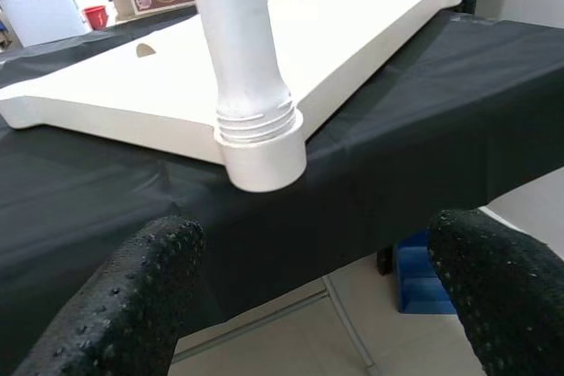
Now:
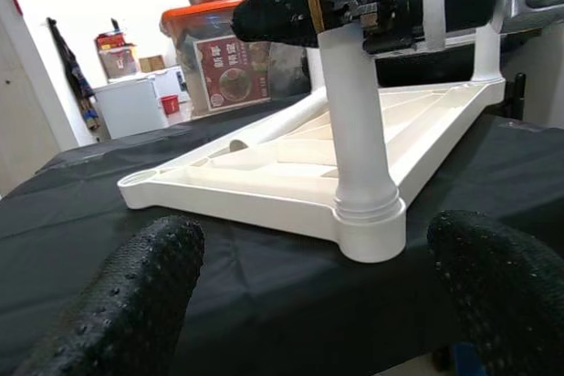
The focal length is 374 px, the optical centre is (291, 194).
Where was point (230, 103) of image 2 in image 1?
[160, 5]
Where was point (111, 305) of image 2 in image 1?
on the gripper
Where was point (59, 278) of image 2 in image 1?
out of view
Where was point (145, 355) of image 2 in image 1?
on the gripper
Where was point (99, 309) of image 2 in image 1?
on the gripper
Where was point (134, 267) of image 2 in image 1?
on the gripper
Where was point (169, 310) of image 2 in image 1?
on the gripper
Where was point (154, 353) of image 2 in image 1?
on the gripper
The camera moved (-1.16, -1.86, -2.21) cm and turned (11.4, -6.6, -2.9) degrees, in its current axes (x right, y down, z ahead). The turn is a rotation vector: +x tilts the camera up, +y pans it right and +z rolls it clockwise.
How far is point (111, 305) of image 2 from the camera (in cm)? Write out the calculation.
In image 1: it moves with the camera, so can't triangulate
Depth by eye ≈ 6.1 cm
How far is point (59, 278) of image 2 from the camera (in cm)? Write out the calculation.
In image 1: out of view, so can't triangulate
Depth by eye ≈ 29.4 cm
